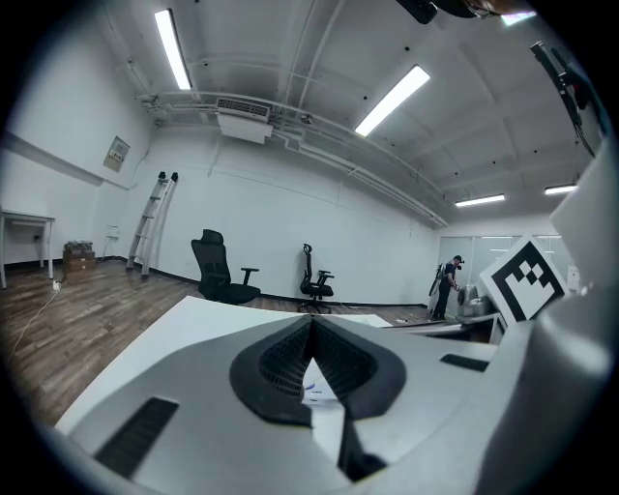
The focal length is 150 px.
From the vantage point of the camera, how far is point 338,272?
9.760ft

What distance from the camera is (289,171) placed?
268.0cm

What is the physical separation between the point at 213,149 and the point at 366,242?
3745 millimetres

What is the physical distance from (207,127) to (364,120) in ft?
9.64

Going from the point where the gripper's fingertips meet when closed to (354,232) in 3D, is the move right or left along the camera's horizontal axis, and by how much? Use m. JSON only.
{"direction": "right", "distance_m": 0.944}

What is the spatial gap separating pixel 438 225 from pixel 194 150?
683.9 centimetres

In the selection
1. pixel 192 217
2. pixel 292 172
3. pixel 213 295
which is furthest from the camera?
pixel 292 172

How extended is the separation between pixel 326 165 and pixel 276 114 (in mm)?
1423

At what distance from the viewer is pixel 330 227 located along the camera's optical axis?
9.556ft

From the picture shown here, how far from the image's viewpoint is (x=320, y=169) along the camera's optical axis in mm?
2862

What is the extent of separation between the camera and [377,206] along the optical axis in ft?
10.72

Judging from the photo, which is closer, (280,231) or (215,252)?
(215,252)

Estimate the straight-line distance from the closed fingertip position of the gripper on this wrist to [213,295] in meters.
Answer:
1.51

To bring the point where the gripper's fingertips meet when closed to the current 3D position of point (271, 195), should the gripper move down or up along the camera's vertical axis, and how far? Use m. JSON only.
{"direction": "up", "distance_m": 1.001}

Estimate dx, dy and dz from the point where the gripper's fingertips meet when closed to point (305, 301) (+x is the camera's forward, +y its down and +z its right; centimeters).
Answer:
(263.7, 101.2, -10.8)

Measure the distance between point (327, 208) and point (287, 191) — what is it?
851 millimetres

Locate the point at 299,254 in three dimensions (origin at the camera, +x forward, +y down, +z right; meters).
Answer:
(2.741, 0.154, -0.206)

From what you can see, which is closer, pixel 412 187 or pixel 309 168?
pixel 309 168

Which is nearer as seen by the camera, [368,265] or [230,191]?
[230,191]

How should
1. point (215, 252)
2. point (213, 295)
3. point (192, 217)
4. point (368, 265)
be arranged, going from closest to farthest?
point (213, 295)
point (215, 252)
point (192, 217)
point (368, 265)

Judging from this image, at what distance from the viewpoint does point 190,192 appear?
215.8 cm

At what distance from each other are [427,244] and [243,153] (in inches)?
212.78

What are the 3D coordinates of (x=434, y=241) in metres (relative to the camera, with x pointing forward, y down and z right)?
(3.978, -0.179, 4.108)

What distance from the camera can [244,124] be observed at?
183.9 cm

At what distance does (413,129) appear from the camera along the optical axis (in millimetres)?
2014

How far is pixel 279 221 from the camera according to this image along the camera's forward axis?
263.1cm

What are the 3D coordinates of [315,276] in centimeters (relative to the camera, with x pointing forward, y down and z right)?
(283.9, 60.0, 10.9)
